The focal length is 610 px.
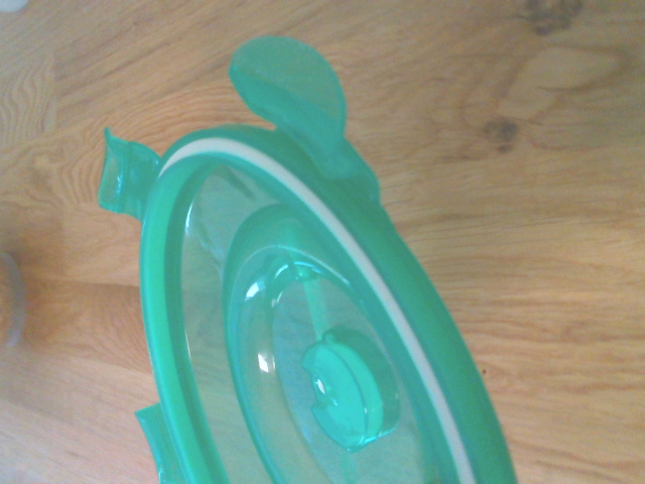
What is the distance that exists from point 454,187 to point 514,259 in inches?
1.25

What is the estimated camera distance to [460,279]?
0.21 m

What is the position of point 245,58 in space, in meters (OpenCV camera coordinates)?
(-0.033, -0.075, 0.259)

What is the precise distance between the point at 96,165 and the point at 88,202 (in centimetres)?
2.4

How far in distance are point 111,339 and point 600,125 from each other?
291 mm

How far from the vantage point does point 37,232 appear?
0.41 meters

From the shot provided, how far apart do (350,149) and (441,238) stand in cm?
5.2

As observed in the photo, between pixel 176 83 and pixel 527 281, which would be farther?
pixel 176 83

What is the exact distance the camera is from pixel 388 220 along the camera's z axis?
0.22 m

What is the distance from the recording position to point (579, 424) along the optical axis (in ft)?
0.61

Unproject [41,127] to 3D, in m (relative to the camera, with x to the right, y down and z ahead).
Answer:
(-0.184, -0.071, 0.402)

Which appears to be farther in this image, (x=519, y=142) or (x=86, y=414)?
(x=86, y=414)

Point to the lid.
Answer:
(301, 332)

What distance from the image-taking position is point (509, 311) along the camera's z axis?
0.20 metres

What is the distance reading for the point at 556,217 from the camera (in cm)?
18.4

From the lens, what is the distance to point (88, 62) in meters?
0.36

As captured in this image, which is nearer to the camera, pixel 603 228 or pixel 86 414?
pixel 603 228

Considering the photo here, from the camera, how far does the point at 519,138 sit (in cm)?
18.9
